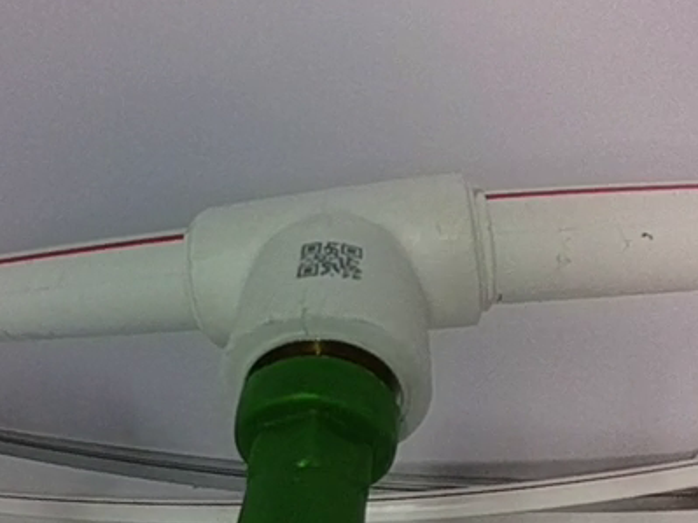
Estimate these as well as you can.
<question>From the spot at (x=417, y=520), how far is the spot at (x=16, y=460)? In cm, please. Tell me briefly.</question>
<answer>The spot at (x=16, y=460) lies at a distance from the spot at (x=417, y=520) of about 47.7 centimeters.</answer>
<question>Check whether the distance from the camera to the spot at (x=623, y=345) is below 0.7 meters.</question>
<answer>Yes.</answer>
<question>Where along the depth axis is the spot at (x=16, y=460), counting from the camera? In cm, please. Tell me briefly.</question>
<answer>Measured from the camera, the spot at (x=16, y=460) is 61.7 centimeters away.</answer>
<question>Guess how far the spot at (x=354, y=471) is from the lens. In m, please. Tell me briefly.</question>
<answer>Measured from the camera, the spot at (x=354, y=471) is 0.087 meters away.</answer>
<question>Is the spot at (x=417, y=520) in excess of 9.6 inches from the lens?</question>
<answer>Yes.</answer>
